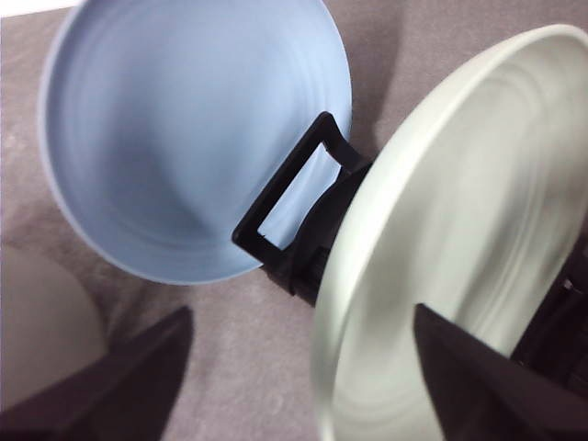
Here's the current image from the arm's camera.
In this image, which is closer: the spot at pixel (62, 386) or the spot at pixel (256, 219)?
a. the spot at pixel (256, 219) b. the spot at pixel (62, 386)
b.
The rack post seen at (294, 193): less than 50 cm from camera?
a. Yes b. No
a.
What is the true 3D distance from the rack post seen at (294, 193) to the spot at pixel (297, 422)?
a. 8 cm b. 4 cm c. 16 cm
c.
In this image, which is closer: the spot at pixel (84, 107) or the spot at pixel (297, 422)?
a. the spot at pixel (297, 422) b. the spot at pixel (84, 107)
b.
So how far is the spot at pixel (299, 229) from the spot at pixel (62, 386)?
a. 44 cm b. 23 cm
b.
